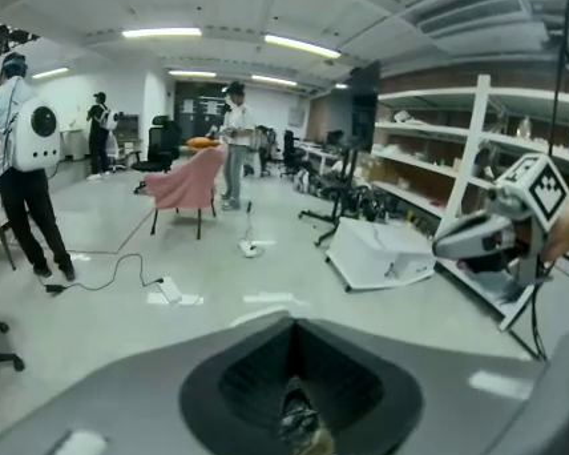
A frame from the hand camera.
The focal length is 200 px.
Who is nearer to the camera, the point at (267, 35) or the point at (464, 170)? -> point at (464, 170)
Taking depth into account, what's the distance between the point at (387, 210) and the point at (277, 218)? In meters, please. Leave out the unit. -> 1.75
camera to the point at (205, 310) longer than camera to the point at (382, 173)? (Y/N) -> N
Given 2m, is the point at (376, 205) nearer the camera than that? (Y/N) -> N
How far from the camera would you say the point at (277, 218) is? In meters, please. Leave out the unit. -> 2.64
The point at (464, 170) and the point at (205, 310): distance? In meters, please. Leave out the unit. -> 2.51
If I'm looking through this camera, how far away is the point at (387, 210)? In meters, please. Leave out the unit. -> 2.94
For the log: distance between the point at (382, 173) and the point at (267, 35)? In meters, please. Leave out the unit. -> 2.80
